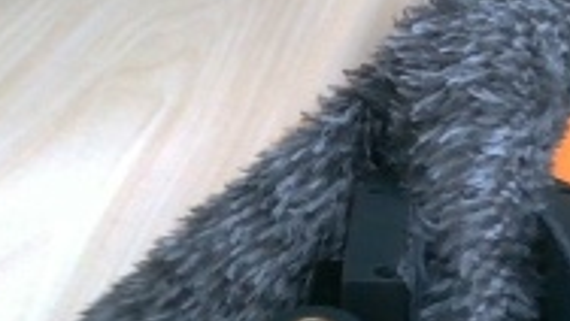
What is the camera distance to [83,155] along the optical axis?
26.4 centimetres

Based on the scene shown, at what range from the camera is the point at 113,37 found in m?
0.304

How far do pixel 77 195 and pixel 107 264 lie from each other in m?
0.032

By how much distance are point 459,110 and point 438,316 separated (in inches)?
1.19

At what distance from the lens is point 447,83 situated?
0.311 feet

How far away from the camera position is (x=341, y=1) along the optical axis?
334mm

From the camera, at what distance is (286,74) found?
0.981 ft

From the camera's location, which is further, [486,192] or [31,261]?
[31,261]

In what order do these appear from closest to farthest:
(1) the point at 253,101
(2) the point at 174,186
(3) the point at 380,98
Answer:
(3) the point at 380,98
(2) the point at 174,186
(1) the point at 253,101

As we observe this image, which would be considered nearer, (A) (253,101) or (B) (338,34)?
(A) (253,101)

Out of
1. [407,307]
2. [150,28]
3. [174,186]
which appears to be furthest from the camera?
[150,28]

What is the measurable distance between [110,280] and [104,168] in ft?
0.156

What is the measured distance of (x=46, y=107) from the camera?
0.910 feet

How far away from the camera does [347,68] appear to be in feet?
0.998

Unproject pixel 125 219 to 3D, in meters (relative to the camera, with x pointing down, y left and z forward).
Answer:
(0.021, 0.055, 0.248)

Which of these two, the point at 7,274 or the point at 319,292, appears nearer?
the point at 319,292

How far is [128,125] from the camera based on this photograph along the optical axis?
0.901 ft

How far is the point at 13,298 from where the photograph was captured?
22.8cm

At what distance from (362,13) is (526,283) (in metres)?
0.265

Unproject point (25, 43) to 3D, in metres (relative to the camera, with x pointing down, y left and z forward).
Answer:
(-0.048, 0.105, 0.297)

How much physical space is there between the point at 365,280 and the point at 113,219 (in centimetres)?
18.7

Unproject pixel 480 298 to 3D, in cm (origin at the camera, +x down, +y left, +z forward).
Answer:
(1.7, -2.4, 7.8)

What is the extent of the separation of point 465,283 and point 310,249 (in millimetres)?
24
